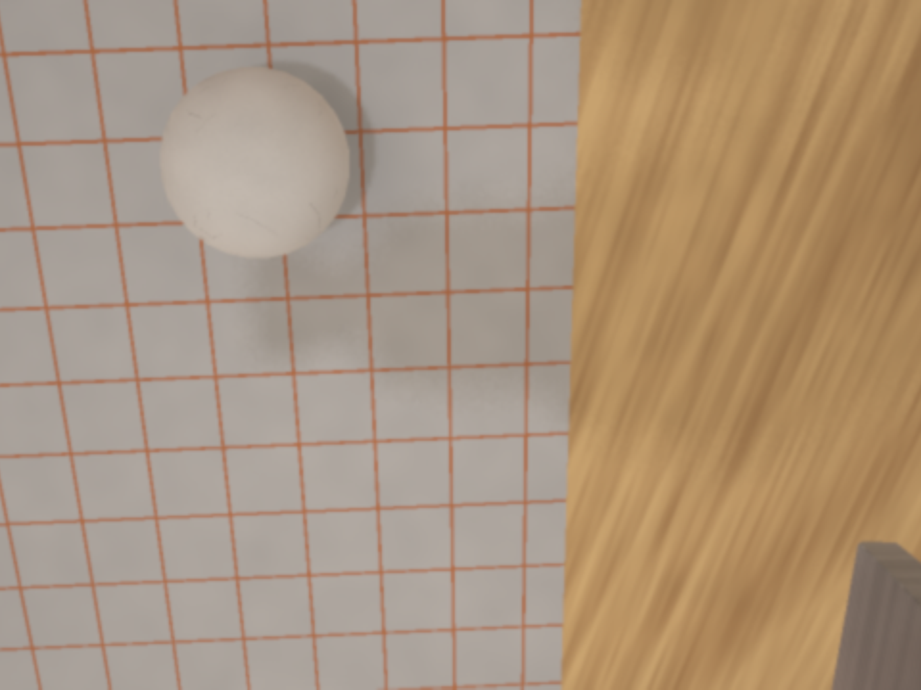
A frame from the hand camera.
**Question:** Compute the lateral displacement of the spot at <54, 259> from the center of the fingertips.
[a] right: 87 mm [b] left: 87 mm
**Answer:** b

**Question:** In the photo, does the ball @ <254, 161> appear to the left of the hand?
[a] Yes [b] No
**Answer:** a

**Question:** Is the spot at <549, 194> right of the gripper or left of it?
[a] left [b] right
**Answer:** b

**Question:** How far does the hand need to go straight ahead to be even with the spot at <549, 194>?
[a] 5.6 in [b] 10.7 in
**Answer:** a

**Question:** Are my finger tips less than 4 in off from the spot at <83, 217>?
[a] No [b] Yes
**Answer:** a

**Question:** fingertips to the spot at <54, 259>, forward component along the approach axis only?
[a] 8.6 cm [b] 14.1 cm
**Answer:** b

